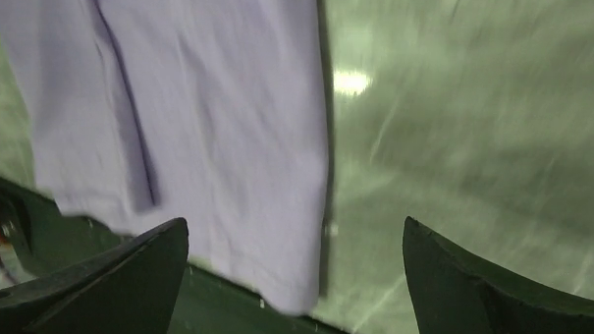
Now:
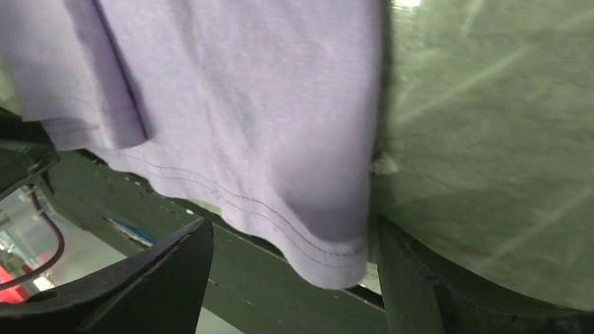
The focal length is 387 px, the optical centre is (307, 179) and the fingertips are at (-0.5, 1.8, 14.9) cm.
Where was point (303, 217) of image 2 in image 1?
[275, 264]
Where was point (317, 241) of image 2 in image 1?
[285, 280]
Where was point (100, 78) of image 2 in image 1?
[130, 162]
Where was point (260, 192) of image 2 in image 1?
[245, 248]
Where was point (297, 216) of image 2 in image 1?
[271, 264]
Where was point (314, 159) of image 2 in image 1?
[286, 225]
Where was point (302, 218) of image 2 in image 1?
[275, 265]
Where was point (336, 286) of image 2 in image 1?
[296, 310]
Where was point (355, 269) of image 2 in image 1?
[310, 298]
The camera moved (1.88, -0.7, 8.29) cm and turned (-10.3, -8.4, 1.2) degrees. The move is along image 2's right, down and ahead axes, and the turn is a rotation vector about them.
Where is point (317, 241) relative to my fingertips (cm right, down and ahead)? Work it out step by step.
Match in image 1: (285, 280)
Lens distortion: small
Without the rotation = (285, 280) rotated by (10.3, 8.4, -1.2) degrees = (343, 208)
Shift in y = 208 - 241 = -33 px
Pixels from centre = 208 - 179 = 29 px
Depth = (focal length * move down - pixels from centre * move ahead) / shift = (387 * (-0.7) - 29 * 8.29) / (-33) = (-270.9 - 240.41) / (-33) = -511.31 / (-33) = 15.5 cm
Right of the camera = (x - centre x) * depth / focal length = (317 - 307) * 15.5 / 387 = 0.4 cm
Down from the camera = (y - centre y) * depth / focal length = (241 - 179) * 15.5 / 387 = 2.5 cm
From the fingertips = (right, down, depth) - fingertips = (0.4, 2.5, 15.5) - (-0.5, 1.8, 14.9) = (0.9, 0.7, 0.6) cm
Between the fingers? yes
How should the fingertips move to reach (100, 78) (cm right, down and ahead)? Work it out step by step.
Match in image 1: (130, 162)
Lens distortion: small
Without the rotation = (130, 162) rotated by (10.3, 8.4, -1.2) degrees = (191, 97)
Shift in x = 191 - 100 = 91 px
Pixels from centre = 191 - 307 = -116 px
Depth = (focal length * move right - pixels from centre * move ahead) / shift = (387 * 1.88 - (-116) * 8.29) / 91 = (727.56 - (-961.64)) / 91 = 1689.2 / 91 = 18.6 cm
Right of the camera = (x - centre x) * depth / focal length = (100 - 307) * 18.6 / 387 = -9.9 cm
Down from the camera = (y - centre y) * depth / focal length = (78 - 179) * 18.6 / 387 = -4.9 cm
From the fingertips = (right, down, depth) - fingertips = (-9.9, -4.9, 18.6) - (-0.5, 1.8, 14.9) = (-9.4, -6.7, 3.7) cm
Between the fingers? no
